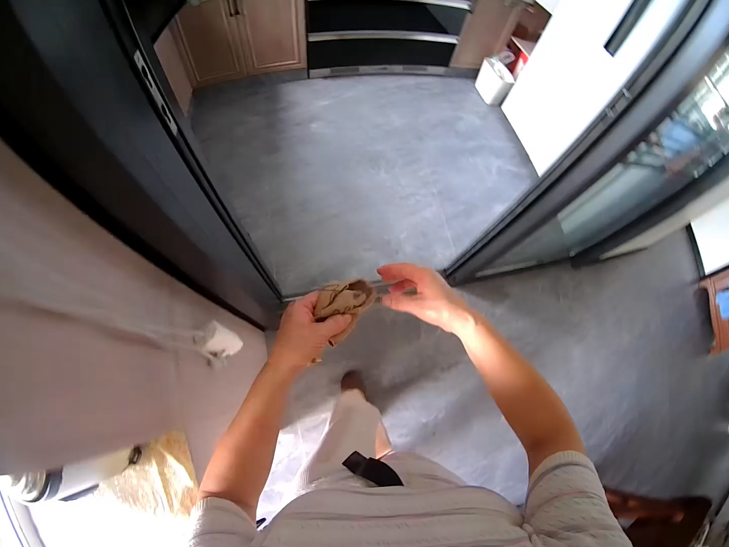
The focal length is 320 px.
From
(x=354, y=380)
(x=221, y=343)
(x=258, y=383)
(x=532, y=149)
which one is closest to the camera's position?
(x=258, y=383)

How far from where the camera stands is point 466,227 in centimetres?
138.8

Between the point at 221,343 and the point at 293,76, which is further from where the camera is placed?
the point at 293,76

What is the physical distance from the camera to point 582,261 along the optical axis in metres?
1.355

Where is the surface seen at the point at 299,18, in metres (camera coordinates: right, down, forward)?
(-0.298, -1.245, 1.138)

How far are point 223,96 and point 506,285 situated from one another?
1734 mm

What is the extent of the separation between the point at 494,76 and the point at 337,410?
6.107ft

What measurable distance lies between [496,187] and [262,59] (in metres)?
1.384

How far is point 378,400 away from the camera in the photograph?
1.145 m

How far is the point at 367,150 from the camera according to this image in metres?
1.455

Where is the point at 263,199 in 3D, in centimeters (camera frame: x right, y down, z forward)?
(-45.7, -33.5, 134.9)

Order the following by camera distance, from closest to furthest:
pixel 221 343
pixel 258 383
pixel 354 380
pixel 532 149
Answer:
1. pixel 258 383
2. pixel 221 343
3. pixel 354 380
4. pixel 532 149

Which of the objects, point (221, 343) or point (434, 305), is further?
point (221, 343)

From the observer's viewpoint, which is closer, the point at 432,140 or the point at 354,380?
the point at 354,380

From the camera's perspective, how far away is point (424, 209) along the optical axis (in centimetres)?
139.7

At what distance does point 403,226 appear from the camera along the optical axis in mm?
1360

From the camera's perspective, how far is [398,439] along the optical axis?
3.565 ft

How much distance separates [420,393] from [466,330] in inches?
37.02

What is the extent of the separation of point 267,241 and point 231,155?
52.5 cm

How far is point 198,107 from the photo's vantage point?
137.5 centimetres

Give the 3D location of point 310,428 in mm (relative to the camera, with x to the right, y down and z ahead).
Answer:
(-200, 599, 1098)

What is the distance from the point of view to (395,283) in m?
0.470

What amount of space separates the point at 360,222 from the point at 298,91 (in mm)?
856
